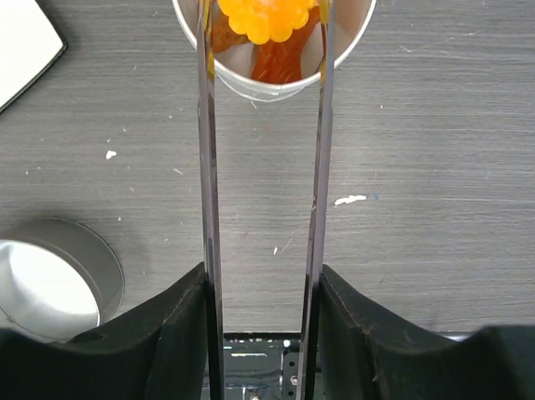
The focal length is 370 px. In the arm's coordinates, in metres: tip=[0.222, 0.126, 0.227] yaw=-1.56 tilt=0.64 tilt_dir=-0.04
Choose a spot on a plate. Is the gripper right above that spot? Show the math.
Plate: at (24, 37)
Going straight down, the gripper lands at: (260, 193)
Offset right in the picture ≈ -0.194 m
Offset up in the picture ≈ 0.136 m
Picture right, in the arm's axes = (cos(yaw), sin(yaw)) = (cos(-1.56), sin(-1.56)) = (0.011, -1.000)
Picture up, in the arm's axes = (-sin(yaw), cos(yaw)) = (1.000, 0.011)
Move = offset right × picture right + offset up × picture up = -0.194 × (0.011, -1.000) + 0.136 × (1.000, 0.011) = (0.134, 0.195) m
Target = tip + move = (0.222, 0.126) + (0.134, 0.195) = (0.356, 0.321) m
Distance to move = √(0.134² + 0.195²) = 0.237 m
Lined up (within 0.02 m)? 0.237 ≥ 0.02, so no
